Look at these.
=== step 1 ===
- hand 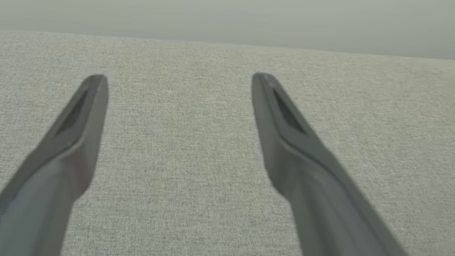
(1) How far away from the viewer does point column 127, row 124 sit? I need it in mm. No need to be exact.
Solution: 308 mm
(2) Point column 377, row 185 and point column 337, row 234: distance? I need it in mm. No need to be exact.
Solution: 266 mm
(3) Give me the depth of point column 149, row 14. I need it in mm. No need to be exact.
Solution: 653 mm
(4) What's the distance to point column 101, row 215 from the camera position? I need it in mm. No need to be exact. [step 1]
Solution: 246 mm
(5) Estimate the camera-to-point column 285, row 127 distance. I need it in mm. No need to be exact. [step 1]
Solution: 89 mm
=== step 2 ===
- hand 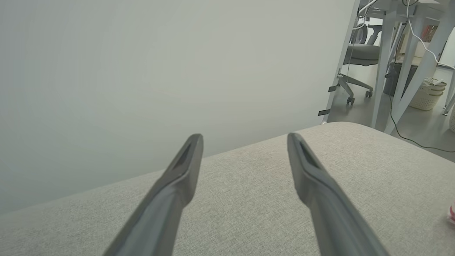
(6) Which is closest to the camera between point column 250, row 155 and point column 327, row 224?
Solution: Point column 327, row 224
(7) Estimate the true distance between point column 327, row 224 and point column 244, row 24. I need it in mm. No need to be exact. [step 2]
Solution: 521 mm
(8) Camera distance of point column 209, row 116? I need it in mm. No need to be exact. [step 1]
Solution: 336 mm
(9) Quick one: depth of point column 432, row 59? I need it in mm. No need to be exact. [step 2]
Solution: 849 mm
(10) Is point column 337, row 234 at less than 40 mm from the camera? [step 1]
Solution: No
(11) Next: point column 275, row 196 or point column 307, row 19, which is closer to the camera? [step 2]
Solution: Point column 275, row 196
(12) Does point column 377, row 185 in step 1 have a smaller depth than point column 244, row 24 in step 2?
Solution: Yes
